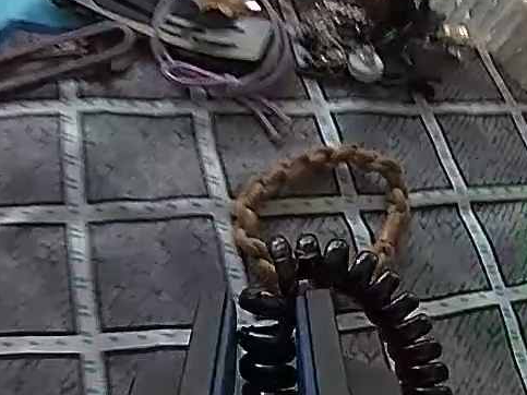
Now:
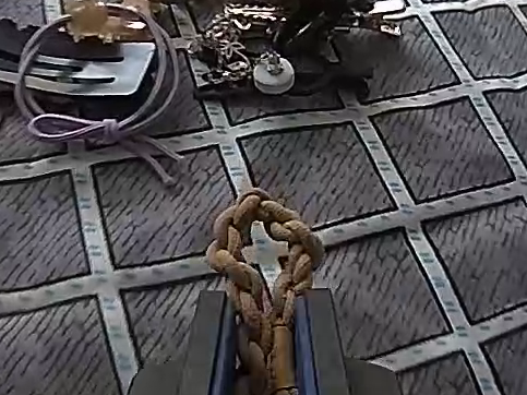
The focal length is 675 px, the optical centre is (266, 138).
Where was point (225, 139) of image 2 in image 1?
[320, 110]
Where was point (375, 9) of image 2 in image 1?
[444, 31]
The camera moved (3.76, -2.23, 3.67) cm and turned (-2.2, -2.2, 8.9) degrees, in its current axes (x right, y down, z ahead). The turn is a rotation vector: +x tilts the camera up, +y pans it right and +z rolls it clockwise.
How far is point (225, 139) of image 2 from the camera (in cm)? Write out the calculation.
Same point in image 1: (320, 110)
Lens distortion: small
Corrected for the turn = (320, 110) rotated by (2.2, 2.2, -8.9) degrees = (339, 74)
Disparity in x = 339 - 225 = 114 px
Pixels from centre = 339 - 266 = 73 px
Depth = (focal length · move right - pixels from centre · move ahead) / disparity = (675 · 3.76 - 73 · 3.67) / 114 = (2538 - 267.91) / 114 = 2270.09 / 114 = 19.9 cm
